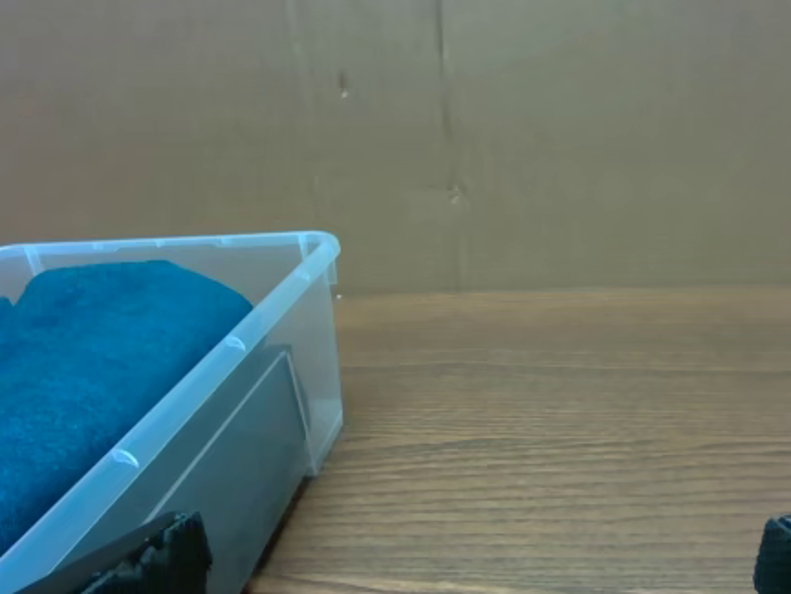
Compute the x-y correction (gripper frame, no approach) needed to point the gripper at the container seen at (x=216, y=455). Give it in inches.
4.8 inches to the left and 3.7 inches down.
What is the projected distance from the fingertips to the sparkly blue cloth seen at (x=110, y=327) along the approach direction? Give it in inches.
8.1 inches.
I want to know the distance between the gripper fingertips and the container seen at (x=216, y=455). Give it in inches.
8.4 inches.
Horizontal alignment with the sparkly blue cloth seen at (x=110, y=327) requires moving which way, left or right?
Left.
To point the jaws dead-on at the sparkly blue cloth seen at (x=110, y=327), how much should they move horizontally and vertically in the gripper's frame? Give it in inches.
7.7 inches to the left and 2.2 inches down.
